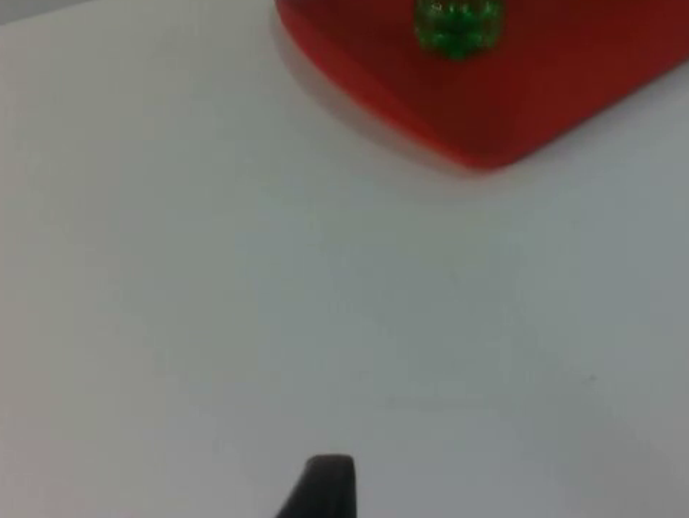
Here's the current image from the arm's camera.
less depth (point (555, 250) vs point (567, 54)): Point (555, 250).
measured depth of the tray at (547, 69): 24.2 inches.
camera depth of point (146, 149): 23.9 inches.
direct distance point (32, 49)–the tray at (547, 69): 15.3 inches.
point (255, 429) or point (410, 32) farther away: Point (410, 32).
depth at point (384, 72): 24.3 inches.
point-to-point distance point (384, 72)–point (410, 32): 2.4 inches.
